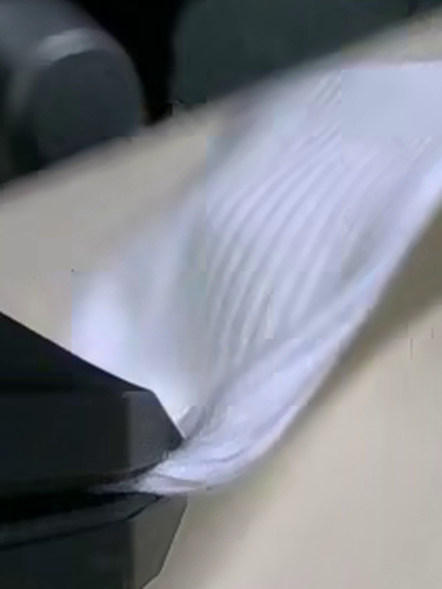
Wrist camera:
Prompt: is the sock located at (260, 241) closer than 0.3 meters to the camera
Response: Yes.

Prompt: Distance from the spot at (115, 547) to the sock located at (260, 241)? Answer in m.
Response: Roughly 0.068 meters.

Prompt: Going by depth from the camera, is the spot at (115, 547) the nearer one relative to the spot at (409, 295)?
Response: Yes.

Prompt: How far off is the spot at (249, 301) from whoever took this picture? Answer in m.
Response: Roughly 0.122 meters.

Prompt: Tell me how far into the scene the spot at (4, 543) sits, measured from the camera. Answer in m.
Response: Roughly 0.062 meters.

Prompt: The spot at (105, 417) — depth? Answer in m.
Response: Roughly 0.072 meters.

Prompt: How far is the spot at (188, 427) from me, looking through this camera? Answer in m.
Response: Roughly 0.103 meters.

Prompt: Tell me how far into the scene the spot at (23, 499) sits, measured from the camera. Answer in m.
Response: Roughly 0.072 meters.

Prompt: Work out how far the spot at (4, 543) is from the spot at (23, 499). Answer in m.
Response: Roughly 0.010 meters.

